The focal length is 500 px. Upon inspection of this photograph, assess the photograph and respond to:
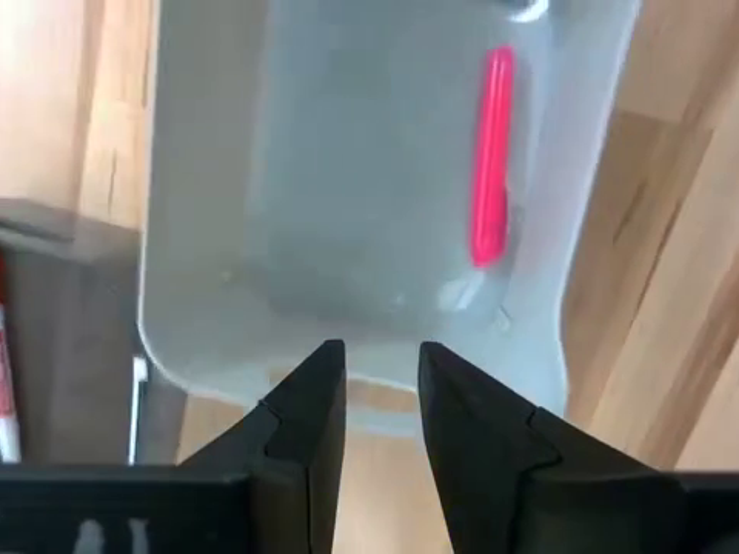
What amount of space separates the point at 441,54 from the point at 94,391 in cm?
23.0

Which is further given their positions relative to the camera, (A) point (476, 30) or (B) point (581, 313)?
(B) point (581, 313)

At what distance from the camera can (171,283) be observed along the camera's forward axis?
0.176 m

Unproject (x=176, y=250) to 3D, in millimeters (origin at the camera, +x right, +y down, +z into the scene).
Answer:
(-70, -10, 177)

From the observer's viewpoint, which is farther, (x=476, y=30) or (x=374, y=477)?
(x=374, y=477)

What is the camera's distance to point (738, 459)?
0.230m

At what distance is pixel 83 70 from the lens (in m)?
0.218

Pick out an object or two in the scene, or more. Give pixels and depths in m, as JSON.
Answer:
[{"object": "grey bin", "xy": [234, 183], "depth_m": 0.211}]

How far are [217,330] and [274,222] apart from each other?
55mm

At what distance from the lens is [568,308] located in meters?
0.222

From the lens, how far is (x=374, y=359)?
0.204m

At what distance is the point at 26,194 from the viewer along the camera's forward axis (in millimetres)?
232

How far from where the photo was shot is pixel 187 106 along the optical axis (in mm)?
162

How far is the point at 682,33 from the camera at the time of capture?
0.645ft

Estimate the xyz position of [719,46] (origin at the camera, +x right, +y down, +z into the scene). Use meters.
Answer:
(0.134, -0.088, 0.196)

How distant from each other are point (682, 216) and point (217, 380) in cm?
19.5

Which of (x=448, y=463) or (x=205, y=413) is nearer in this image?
(x=448, y=463)
